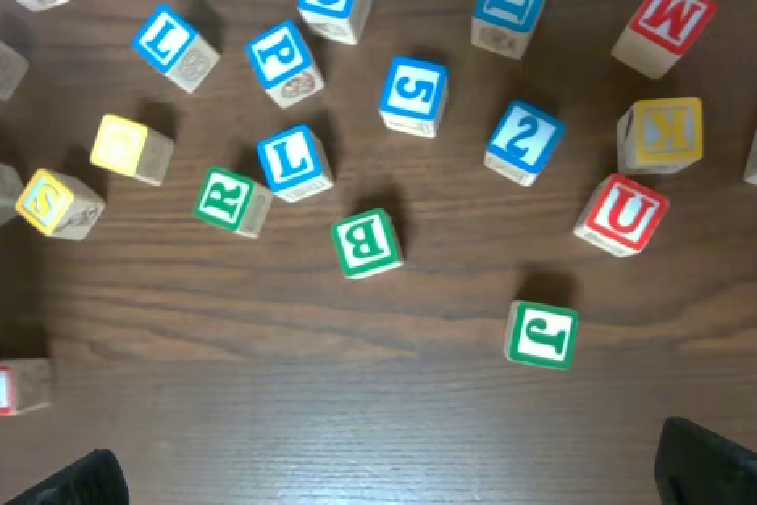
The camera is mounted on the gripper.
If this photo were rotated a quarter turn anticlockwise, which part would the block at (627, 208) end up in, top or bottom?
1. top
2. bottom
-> 1.
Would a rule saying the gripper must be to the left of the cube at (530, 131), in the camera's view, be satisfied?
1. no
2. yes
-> 2.
